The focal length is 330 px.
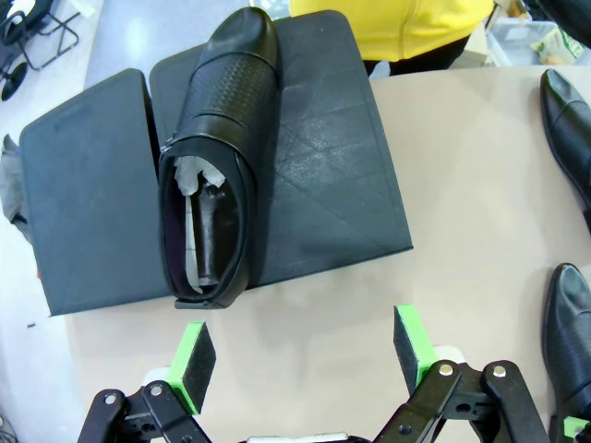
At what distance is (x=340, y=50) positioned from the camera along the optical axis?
11.36 inches

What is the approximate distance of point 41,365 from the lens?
54.54 inches

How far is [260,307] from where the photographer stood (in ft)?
1.216

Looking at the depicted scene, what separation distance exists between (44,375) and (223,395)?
179.5cm

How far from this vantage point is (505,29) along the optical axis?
1.262 meters

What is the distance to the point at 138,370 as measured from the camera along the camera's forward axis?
37.7 centimetres

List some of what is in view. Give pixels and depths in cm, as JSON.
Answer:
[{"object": "racked shoe", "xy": [216, 157], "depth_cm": 21.0}, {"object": "stand", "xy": [342, 175], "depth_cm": 30.2}]

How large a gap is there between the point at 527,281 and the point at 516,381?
1.079ft

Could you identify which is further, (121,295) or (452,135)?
(452,135)

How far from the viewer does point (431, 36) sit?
43.2cm

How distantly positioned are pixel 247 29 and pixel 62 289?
0.356 m

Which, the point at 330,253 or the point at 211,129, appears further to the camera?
the point at 330,253

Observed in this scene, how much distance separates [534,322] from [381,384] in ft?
0.657

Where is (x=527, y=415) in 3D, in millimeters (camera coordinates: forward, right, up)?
(64, 61, -50)

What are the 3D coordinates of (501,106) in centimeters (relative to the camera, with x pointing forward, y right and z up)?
(37.2, 27.3, 16.2)

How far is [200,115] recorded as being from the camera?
0.737ft

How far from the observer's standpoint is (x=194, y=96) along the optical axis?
245mm

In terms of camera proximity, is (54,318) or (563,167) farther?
(54,318)
